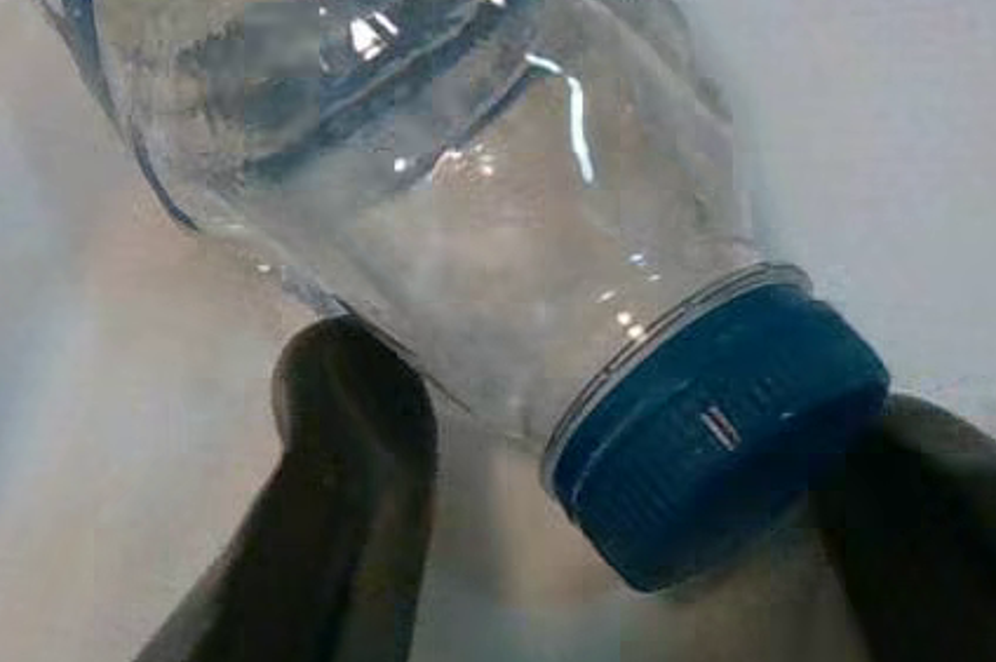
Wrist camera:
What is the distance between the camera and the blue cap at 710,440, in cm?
Approximately 7.9 cm
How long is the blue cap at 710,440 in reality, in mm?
Approximately 30 mm
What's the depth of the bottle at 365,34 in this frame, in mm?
Approximately 93 mm
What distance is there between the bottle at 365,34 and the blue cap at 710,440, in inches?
Approximately 2.0 in
